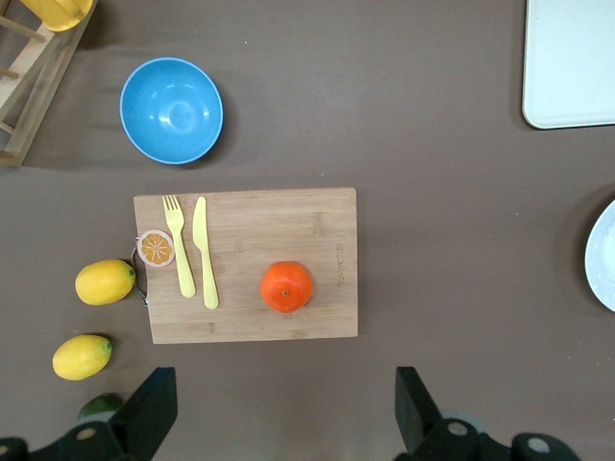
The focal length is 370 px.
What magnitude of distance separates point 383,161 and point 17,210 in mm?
556

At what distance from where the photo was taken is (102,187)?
21.78 inches

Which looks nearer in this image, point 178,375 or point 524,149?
point 524,149

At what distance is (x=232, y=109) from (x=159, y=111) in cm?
10.0

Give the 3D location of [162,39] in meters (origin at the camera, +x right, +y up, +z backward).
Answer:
(-0.206, 0.272, -0.515)

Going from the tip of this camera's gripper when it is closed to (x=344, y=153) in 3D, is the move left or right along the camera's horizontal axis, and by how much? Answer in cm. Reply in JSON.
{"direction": "right", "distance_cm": 6.0}

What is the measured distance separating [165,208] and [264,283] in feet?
0.603

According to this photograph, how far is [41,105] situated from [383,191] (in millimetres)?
501

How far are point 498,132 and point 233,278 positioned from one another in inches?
17.82

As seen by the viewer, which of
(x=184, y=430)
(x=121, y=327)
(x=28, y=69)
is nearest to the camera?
(x=28, y=69)

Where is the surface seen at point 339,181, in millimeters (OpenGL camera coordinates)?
(44, 79, -558)

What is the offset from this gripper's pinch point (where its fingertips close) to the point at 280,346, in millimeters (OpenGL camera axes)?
(-39, -120, -444)

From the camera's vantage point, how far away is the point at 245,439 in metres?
0.643

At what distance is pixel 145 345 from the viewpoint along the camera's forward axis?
23.78 inches

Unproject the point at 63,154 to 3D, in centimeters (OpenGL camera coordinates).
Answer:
(-36.3, 11.8, -54.3)

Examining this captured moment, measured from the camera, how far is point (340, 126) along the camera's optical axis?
0.542 meters

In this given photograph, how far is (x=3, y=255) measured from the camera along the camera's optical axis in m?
0.571

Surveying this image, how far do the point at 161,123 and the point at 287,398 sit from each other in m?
0.478

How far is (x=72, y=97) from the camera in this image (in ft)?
1.731

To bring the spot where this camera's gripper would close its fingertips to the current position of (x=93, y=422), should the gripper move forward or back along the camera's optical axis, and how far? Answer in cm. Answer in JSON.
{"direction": "back", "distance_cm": 5.4}

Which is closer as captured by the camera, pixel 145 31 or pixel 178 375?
pixel 145 31

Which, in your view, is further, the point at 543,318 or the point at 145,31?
the point at 543,318

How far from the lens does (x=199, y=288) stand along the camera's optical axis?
1.883 ft

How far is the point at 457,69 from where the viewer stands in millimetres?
529

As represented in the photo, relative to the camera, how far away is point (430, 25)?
517 mm

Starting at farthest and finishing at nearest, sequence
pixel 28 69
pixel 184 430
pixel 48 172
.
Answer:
1. pixel 184 430
2. pixel 48 172
3. pixel 28 69

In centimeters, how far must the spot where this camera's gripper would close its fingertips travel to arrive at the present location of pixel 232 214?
41.4
